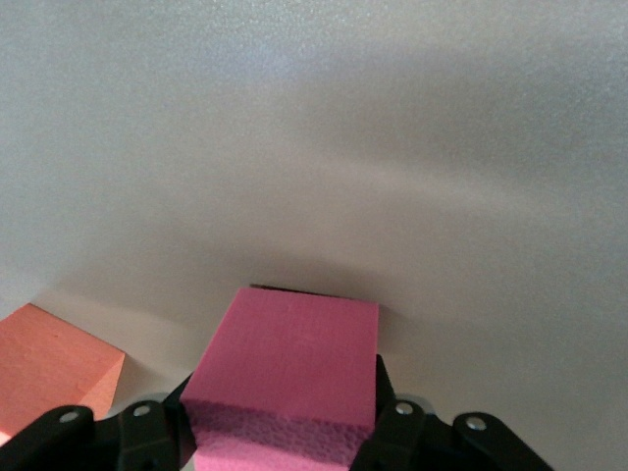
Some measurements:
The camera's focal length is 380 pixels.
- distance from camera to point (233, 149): 0.141 metres
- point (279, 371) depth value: 0.125 metres
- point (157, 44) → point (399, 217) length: 0.104 metres
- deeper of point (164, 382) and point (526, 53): point (164, 382)
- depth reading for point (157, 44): 0.130 metres
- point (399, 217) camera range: 0.139 metres
